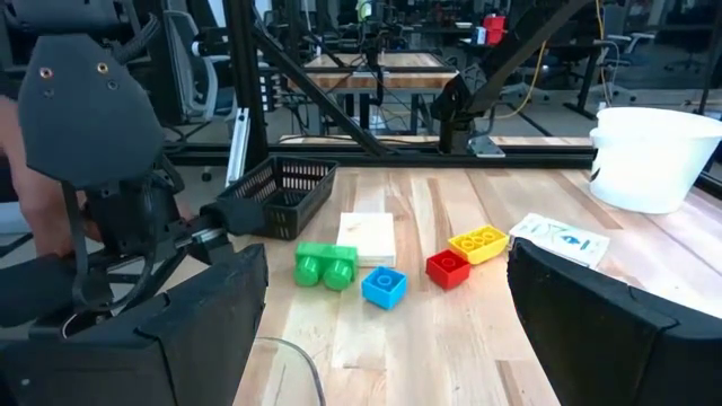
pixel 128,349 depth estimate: 51 mm
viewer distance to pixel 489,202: 537 mm
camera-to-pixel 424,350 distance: 305 mm
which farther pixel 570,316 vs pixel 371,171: pixel 371,171
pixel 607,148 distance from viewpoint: 502 mm
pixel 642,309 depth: 65 mm
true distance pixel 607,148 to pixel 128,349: 595 mm
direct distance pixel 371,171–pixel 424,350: 384 mm
